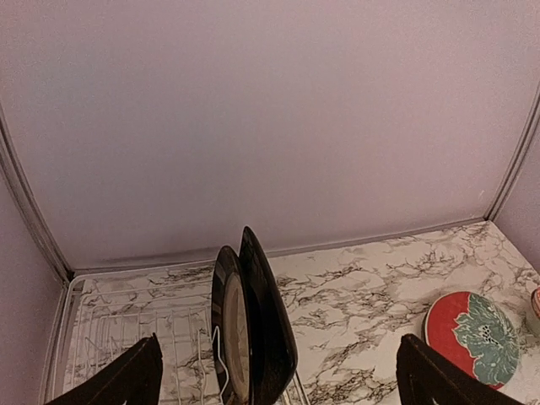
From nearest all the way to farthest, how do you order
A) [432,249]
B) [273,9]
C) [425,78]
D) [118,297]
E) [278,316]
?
[278,316]
[273,9]
[425,78]
[118,297]
[432,249]

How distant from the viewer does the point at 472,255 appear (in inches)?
23.62

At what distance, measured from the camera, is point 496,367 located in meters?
0.340

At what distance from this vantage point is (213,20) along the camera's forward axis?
12.67 inches

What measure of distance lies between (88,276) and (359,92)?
0.630m

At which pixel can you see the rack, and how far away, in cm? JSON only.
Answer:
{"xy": [110, 337], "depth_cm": 40.1}

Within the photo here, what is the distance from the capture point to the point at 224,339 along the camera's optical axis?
36.0 cm

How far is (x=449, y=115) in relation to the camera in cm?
49.5

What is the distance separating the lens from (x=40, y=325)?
37.5cm

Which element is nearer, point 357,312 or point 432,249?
point 357,312

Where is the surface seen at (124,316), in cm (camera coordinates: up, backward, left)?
(-19.6, -43.8, 27.2)

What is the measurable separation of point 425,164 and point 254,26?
44.9 cm

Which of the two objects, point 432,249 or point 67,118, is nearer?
point 67,118

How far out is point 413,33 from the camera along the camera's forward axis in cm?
37.9

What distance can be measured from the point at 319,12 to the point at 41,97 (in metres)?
0.437

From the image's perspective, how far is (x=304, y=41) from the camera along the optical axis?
366 millimetres

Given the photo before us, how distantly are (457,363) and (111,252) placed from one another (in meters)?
0.685

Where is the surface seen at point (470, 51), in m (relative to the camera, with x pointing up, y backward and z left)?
(0.307, -0.412, -0.384)
